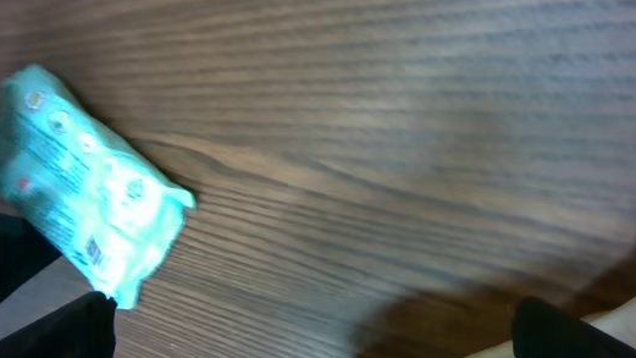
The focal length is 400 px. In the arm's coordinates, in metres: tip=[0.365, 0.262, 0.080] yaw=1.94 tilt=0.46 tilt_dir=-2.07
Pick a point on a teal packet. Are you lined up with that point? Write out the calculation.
Teal packet: at (95, 197)
Spot straight below the gripper: (385, 232)
Error right in the image ≈ -0.149 m
Error up in the image ≈ 0.012 m
Image right, in the arm's axes = (cos(yaw), sin(yaw)) = (cos(1.94), sin(1.94)) = (-0.361, 0.933)
Image up, in the arm's axes = (-sin(yaw), cos(yaw)) = (-0.933, -0.361)
Move = error right × image right + error up × image up = -0.149 × (-0.361, 0.933) + 0.012 × (-0.933, -0.361) = (0.043, -0.143) m
Goal = tip + move = (0.365, 0.262) + (0.043, -0.143) = (0.408, 0.119) m
Length of the move = √(0.043² + (-0.143)²) = 0.149 m
Lined up (within 0.02 m)? 0.149 ≥ 0.02, so no
